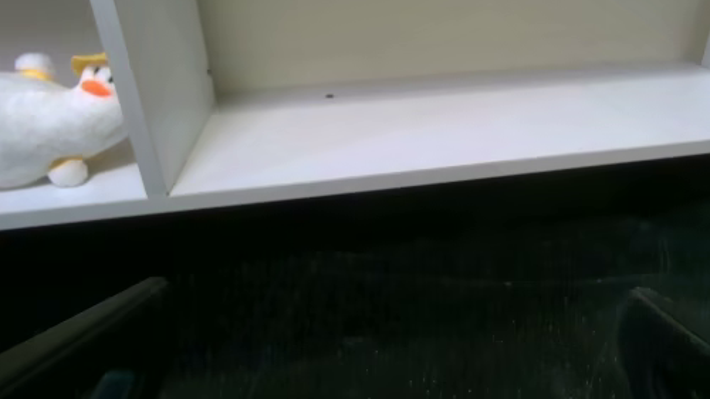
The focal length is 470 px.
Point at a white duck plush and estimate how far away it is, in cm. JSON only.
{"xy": [29, 127], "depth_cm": 28.4}
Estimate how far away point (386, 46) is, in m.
0.469
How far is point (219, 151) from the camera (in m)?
0.353
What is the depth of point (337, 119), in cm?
40.1
